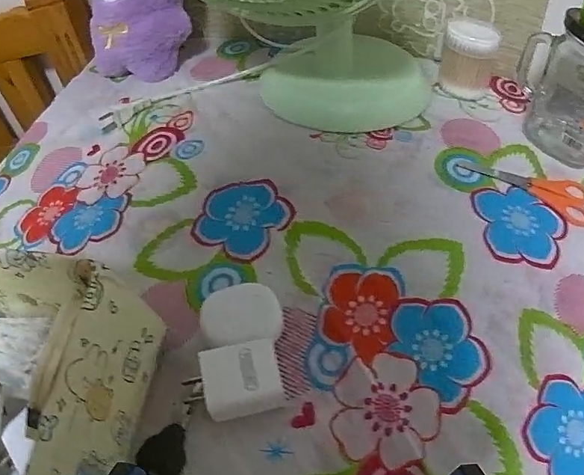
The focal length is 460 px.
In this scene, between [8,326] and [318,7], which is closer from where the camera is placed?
[8,326]

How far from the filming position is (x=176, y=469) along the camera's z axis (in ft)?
0.792

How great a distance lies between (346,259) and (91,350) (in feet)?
0.621

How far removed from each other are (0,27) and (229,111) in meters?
0.432

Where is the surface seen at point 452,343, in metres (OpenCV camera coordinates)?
(0.105, 0.066, 0.282)

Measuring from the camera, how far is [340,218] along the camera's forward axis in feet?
1.156

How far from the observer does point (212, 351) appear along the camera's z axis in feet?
0.868

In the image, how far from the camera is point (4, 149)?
0.812 metres

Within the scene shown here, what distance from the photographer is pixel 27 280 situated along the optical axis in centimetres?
24.3

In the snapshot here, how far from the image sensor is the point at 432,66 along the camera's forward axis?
48.7 cm

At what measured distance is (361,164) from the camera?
0.389 meters

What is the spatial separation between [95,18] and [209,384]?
45.1 centimetres

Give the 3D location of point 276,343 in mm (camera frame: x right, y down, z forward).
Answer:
(-10, 68, 292)

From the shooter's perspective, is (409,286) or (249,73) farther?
(249,73)

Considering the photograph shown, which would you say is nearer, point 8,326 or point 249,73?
point 8,326

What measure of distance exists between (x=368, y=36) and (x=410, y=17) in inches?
2.23

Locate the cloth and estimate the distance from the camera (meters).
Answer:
[449, 301], 0.301 meters

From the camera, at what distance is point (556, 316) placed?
28.9 centimetres
